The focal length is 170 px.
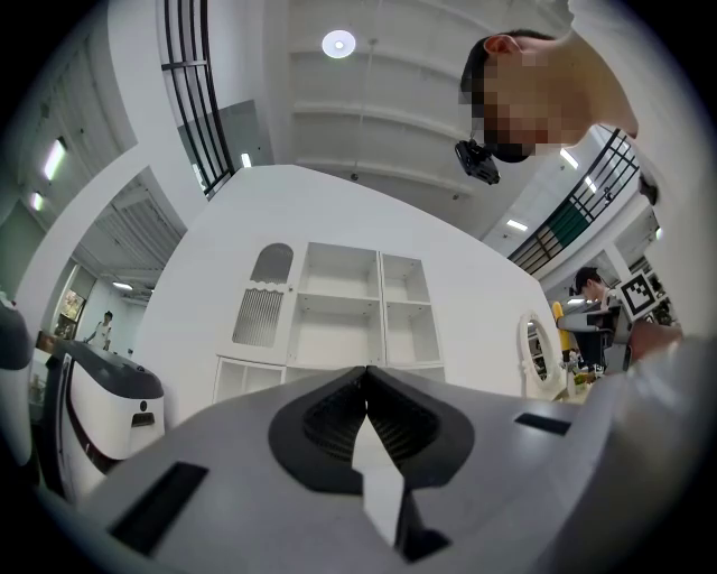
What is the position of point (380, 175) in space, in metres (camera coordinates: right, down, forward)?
(0.489, -3.105, 4.269)

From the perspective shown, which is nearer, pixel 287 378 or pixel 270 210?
pixel 287 378

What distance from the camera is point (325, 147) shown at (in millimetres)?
3662

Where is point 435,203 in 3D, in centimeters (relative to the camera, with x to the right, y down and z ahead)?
(225.6, -256.6, 475.5)

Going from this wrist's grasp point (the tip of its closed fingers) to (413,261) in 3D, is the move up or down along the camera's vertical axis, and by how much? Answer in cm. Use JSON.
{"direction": "up", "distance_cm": 20.3}

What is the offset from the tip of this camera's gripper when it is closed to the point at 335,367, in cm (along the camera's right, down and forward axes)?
(-11.8, 27.4, 52.3)

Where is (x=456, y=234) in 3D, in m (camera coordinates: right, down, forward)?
(1.002, -0.543, 1.642)

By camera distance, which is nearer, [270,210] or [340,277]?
[340,277]

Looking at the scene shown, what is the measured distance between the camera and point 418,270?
1032mm

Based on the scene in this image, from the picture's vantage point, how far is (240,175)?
1760mm

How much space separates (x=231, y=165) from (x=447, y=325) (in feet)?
10.881

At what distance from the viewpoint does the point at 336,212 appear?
148.3 centimetres

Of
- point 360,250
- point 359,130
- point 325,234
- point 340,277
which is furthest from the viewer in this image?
point 359,130

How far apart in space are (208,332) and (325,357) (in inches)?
30.30

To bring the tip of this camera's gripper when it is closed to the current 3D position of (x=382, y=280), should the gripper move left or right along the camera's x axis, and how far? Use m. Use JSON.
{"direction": "right", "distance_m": 0.094}

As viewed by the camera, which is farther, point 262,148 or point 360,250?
point 262,148

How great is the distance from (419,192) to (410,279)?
460.3cm

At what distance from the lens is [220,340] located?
550mm

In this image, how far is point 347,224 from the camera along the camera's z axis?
1.411 metres

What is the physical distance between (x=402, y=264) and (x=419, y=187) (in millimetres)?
4612

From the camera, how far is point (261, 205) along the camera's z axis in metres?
1.434

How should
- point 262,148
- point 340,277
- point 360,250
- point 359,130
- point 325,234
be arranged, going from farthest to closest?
point 359,130
point 262,148
point 325,234
point 340,277
point 360,250

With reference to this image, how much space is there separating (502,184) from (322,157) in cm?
530.3

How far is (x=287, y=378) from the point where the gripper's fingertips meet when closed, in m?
0.637

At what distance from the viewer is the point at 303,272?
82.3cm

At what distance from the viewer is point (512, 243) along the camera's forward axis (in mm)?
5370

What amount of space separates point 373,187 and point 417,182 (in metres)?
1.292
